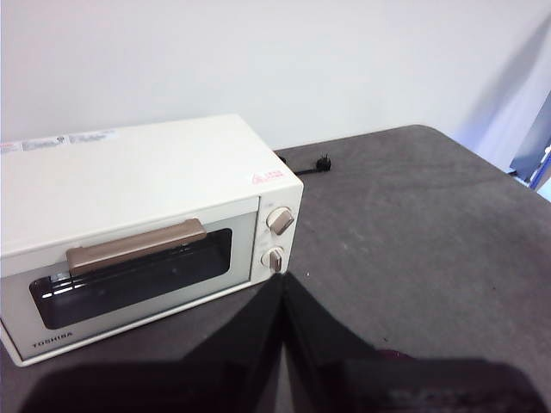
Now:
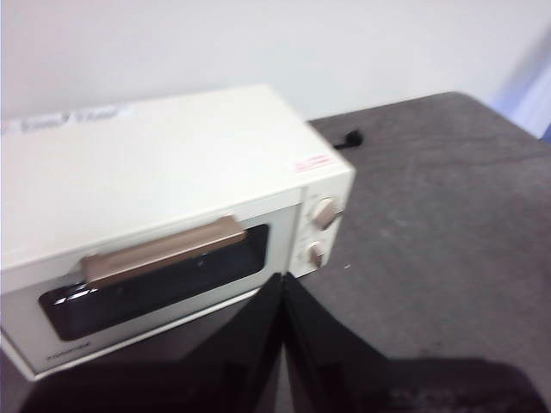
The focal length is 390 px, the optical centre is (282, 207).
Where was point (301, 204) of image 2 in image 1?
[258, 211]
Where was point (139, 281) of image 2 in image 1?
[117, 275]
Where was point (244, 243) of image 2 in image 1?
[209, 245]
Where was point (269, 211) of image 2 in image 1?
[229, 216]
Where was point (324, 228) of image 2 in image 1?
[278, 234]
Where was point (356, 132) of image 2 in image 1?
[326, 158]
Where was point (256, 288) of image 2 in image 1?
[224, 290]
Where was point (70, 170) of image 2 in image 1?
[61, 181]
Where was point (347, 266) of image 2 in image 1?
[308, 273]
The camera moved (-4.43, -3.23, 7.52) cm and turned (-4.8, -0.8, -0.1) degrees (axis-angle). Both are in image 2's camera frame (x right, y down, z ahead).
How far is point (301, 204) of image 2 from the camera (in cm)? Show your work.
Match in image 1: (258, 211)
Lens distortion: small
With the camera's turn undone = (258, 211) rotated by (4.8, 0.8, 0.1) degrees = (263, 178)
Disparity in x = 263 − 301 = -38 px
Pixels from centre = 263 − 282 = -19 px
Depth = (focal length × move right − pixels from centre × move ahead) ÷ disparity = (390 × (-4.43) − (-19) × 7.52) ÷ (-38) = (-1727.7 − (-142.88)) ÷ (-38) = -1584.82 ÷ (-38) = 41.7 cm
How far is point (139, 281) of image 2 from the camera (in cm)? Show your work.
Match in image 1: (117, 275)
Lens distortion: small
With the camera's turn undone = (117, 275) rotated by (4.8, 0.8, 0.1) degrees = (125, 241)
Disparity in y = 241 − 281 = -40 px
Pixels from centre = 241 − 207 = 34 px
Depth = (focal length × move down − pixels from centre × move ahead) ÷ disparity = (390 × (-3.23) − 34 × 7.52) ÷ (-40) = (-1259.7 − 255.68) ÷ (-40) = -1515.38 ÷ (-40) = 37.9 cm
